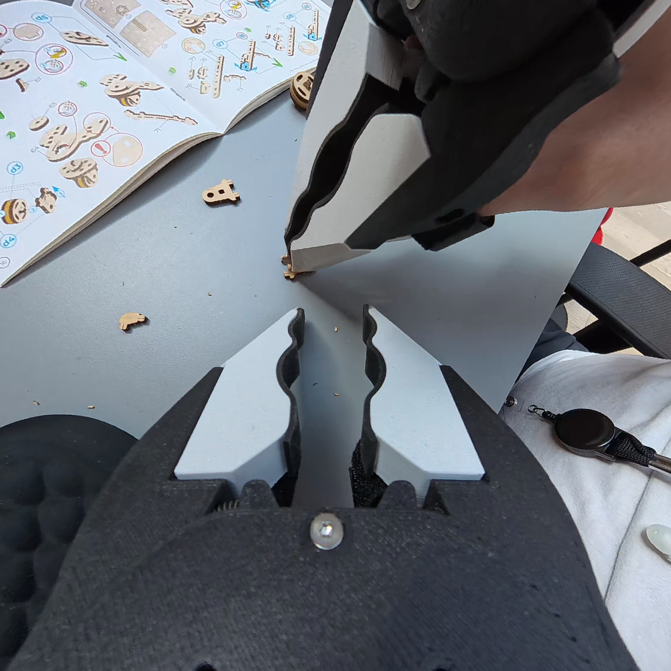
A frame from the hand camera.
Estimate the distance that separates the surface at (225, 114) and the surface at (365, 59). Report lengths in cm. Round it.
14 centimeters

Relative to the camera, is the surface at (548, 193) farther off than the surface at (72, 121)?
Nope

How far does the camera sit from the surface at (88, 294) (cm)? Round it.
15 centimeters

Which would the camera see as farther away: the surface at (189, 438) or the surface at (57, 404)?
The surface at (57, 404)

